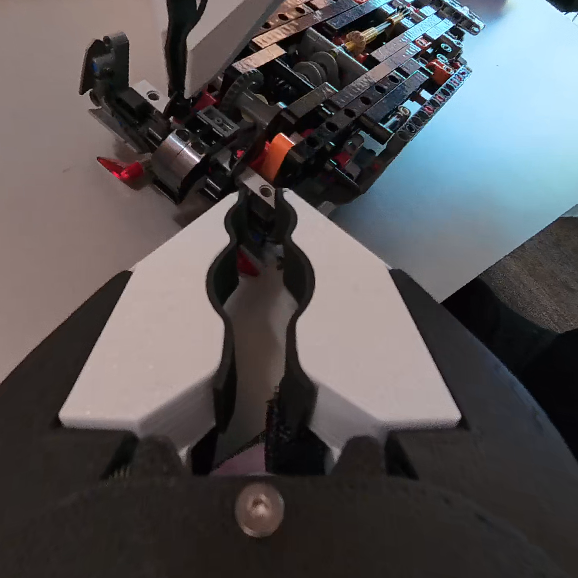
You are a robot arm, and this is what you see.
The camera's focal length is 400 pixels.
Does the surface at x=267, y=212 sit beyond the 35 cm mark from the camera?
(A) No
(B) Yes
A

